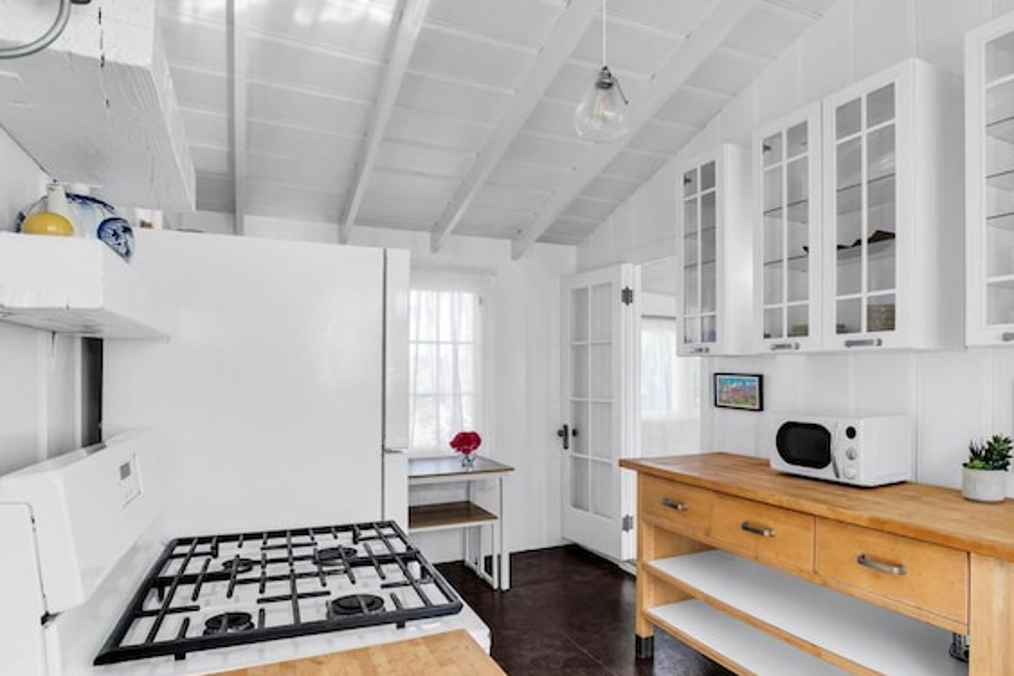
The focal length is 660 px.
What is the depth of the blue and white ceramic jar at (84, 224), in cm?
130.2
